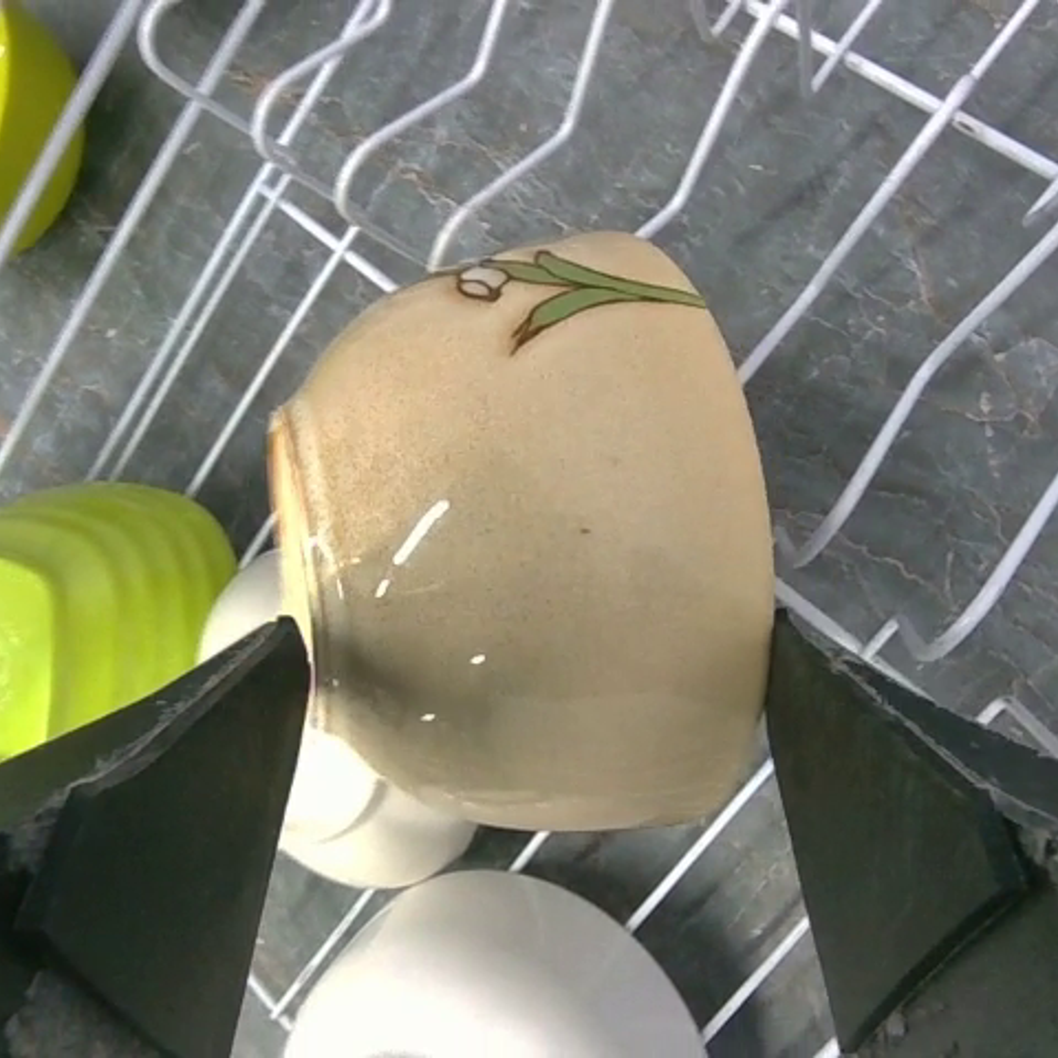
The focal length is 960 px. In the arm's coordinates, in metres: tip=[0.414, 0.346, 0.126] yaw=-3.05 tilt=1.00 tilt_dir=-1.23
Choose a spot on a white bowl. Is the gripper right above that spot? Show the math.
White bowl: pixel (490, 968)
Going straight down, the gripper lands at: (531, 639)
Offset right in the picture ~ -0.034 m
Offset up in the picture ~ -0.077 m
Picture right, in the arm's axes = (cos(yaw), sin(yaw)) = (cos(-3.05), sin(-3.05)) = (-0.996, -0.091)
Picture up, in the arm's axes = (-sin(yaw), cos(yaw)) = (0.091, -0.996)
Move = offset right * picture right + offset up * picture up = -0.034 * (-0.996, -0.091) + (-0.077) * (0.091, -0.996) = (0.027, 0.080) m
Goal = tip + move = (0.414, 0.346) + (0.027, 0.080) = (0.441, 0.426) m
Length of the move = sqrt(0.027**2 + 0.080**2) = 0.084 m
Lined up (within 0.02 m)? 0.084 >= 0.02, so no
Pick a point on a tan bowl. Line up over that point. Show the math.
Tan bowl: pixel (516, 463)
Going straight down, the gripper lands at: (531, 639)
Offset right in the picture ~ 0.006 m
Offset up in the picture ~ 0.025 m
Picture right, in the arm's axes = (cos(yaw), sin(yaw)) = (cos(-3.05), sin(-3.05)) = (-0.996, -0.091)
Picture up, in the arm's axes = (-sin(yaw), cos(yaw)) = (0.091, -0.996)
Move = offset right * picture right + offset up * picture up = 0.006 * (-0.996, -0.091) + 0.025 * (0.091, -0.996) = (-0.004, -0.025) m
Goal = tip + move = (0.414, 0.346) + (-0.004, -0.025) = (0.410, 0.321) m
Length of the move = sqrt((-0.004)**2 + (-0.025)**2) = 0.025 m
Lined up already (within 0.02 m)? 0.025 >= 0.02, so no
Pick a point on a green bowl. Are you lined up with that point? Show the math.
Green bowl: pixel (62, 596)
Going straight down, the gripper lands at: (531, 639)
Offset right in the picture ~ -0.152 m
Offset up in the picture ~ 0.007 m
Picture right, in the arm's axes = (cos(yaw), sin(yaw)) = (cos(-3.05), sin(-3.05)) = (-0.996, -0.091)
Picture up, in the arm's axes = (-sin(yaw), cos(yaw)) = (0.091, -0.996)
Move = offset right * picture right + offset up * picture up = -0.152 * (-0.996, -0.091) + 0.007 * (0.091, -0.996) = (0.152, 0.007) m
Goal = tip + move = (0.414, 0.346) + (0.152, 0.007) = (0.566, 0.353) m
Length of the move = sqrt(0.152**2 + 0.007**2) = 0.152 m
Lined up (within 0.02 m)? 0.152 >= 0.02, so no
